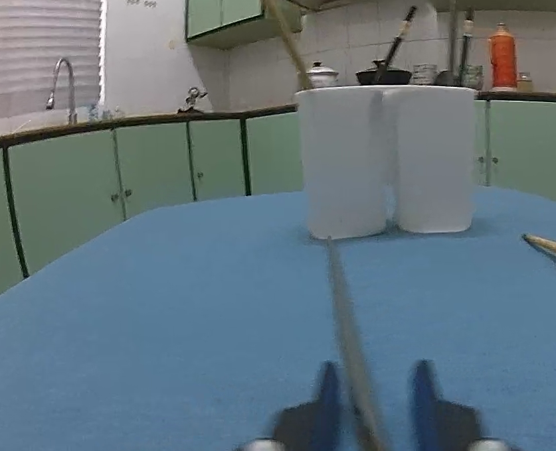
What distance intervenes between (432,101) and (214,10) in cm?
252.0

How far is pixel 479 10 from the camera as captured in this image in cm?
192.2

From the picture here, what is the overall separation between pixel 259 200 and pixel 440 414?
0.524 m

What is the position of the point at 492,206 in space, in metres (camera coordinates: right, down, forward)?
(0.239, -0.026, 0.416)

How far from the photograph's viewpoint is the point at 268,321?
19.1 cm

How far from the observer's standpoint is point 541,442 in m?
0.082

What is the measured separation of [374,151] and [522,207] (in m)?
0.212

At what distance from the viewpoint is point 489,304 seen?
0.570ft

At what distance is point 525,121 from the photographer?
1482 millimetres

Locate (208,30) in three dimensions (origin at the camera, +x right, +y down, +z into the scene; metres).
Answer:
(-0.514, -1.271, 2.442)

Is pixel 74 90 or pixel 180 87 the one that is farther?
pixel 180 87

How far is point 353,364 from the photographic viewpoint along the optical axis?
134mm

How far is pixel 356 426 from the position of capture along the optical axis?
10.8 cm

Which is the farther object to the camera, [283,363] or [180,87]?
[180,87]

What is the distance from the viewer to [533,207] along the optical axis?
393mm

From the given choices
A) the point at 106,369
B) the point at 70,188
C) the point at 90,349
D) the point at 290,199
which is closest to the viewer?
the point at 106,369

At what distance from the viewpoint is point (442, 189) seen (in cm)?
31.7

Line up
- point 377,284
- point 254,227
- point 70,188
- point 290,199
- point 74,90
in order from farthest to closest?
point 74,90 > point 70,188 > point 290,199 > point 254,227 > point 377,284

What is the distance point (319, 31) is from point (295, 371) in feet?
8.945

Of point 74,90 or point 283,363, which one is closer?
point 283,363

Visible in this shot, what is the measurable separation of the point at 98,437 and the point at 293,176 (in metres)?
2.106

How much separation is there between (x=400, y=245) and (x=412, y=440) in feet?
0.687

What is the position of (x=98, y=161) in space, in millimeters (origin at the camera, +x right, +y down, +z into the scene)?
(-727, -268, 1515)
